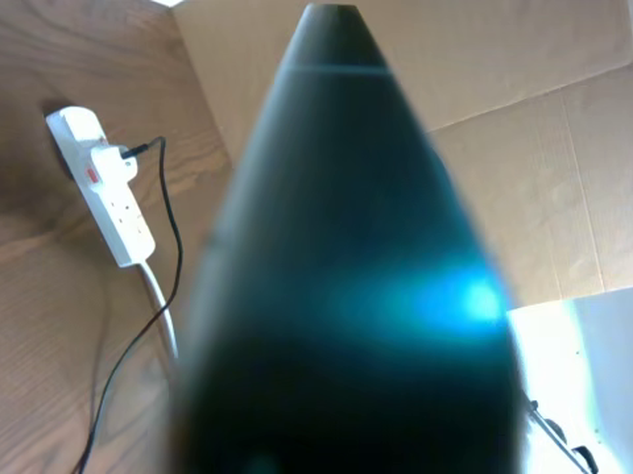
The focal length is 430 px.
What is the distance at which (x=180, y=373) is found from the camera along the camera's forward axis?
61.2cm

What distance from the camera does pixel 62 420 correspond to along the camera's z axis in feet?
1.41

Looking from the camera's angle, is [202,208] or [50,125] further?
[202,208]

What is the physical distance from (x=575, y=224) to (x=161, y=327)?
759mm

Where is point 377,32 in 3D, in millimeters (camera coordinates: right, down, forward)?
(114, -384, 799)

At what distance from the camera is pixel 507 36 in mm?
746

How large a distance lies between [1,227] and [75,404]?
19.8 centimetres

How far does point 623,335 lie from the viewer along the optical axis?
11.083 ft

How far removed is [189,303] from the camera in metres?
0.68

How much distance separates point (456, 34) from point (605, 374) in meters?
3.80

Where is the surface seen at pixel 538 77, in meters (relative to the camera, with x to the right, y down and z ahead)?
(0.394, -0.284, 0.752)

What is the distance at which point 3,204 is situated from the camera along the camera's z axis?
0.43 m

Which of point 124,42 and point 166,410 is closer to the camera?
point 166,410

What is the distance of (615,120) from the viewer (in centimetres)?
74.0

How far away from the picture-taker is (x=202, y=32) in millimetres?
880

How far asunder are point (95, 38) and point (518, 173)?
0.76m

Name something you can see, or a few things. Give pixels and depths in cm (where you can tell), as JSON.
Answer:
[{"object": "black cable", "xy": [104, 394]}, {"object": "cardboard wall", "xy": [528, 173], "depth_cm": 80.6}, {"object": "white socket", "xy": [107, 202], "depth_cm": 53.3}]

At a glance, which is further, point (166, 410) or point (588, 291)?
point (588, 291)
